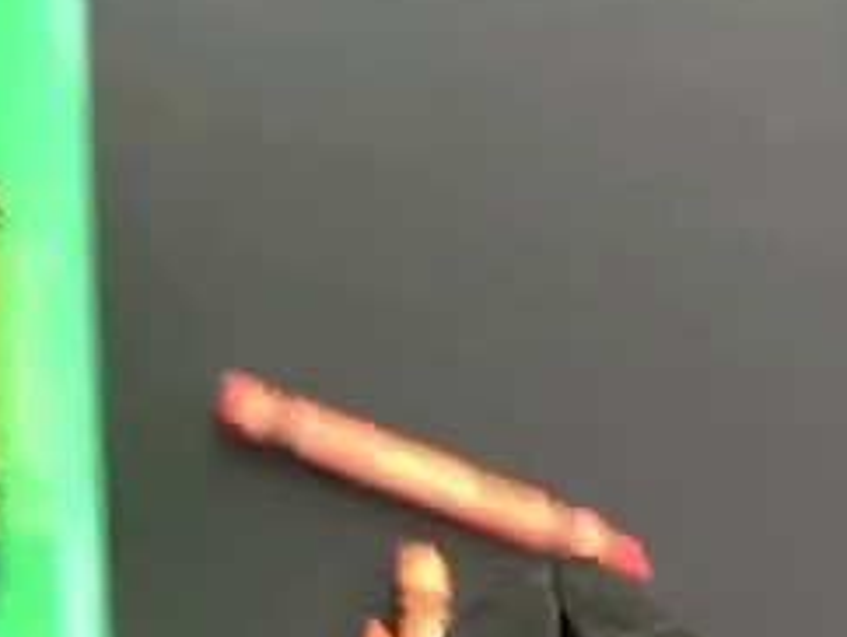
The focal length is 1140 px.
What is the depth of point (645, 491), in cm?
25.1
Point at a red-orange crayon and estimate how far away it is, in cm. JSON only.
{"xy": [334, 439], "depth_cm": 22.8}
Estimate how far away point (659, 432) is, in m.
0.261
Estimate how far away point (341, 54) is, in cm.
28.8
